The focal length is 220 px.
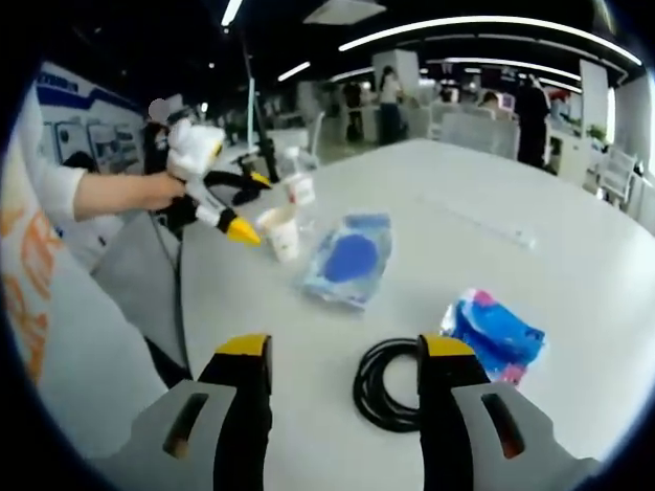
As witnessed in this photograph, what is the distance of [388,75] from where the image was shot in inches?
104.73

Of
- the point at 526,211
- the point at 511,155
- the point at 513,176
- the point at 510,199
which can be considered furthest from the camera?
the point at 511,155

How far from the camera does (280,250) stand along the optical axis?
38.4cm

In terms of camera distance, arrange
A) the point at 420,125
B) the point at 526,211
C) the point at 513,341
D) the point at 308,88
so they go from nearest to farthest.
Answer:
the point at 513,341, the point at 526,211, the point at 420,125, the point at 308,88

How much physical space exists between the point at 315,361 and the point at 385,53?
4650 mm

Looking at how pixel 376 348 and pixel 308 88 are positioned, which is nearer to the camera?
pixel 376 348

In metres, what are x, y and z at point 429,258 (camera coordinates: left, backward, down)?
(-0.167, -0.338, 0.022)

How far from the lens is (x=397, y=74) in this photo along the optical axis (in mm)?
2651

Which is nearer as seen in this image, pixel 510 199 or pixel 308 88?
pixel 510 199

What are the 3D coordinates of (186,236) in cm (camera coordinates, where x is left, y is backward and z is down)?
(43.3, -58.3, -2.4)

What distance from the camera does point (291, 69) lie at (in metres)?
3.583

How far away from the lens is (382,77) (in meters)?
2.746

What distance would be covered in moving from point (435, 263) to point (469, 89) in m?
3.489

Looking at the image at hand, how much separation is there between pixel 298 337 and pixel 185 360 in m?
0.189

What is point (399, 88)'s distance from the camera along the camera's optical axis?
2747 mm

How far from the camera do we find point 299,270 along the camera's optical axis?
14.80 inches

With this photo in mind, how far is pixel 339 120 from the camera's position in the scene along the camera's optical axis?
4.382 m

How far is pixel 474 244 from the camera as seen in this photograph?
1.106 ft

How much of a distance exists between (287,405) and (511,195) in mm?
672

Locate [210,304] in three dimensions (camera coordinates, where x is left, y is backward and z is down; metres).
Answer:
(0.206, -0.342, 0.104)

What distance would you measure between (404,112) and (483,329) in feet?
12.577

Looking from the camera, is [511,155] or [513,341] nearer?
[513,341]

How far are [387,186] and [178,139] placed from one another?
1.698 feet
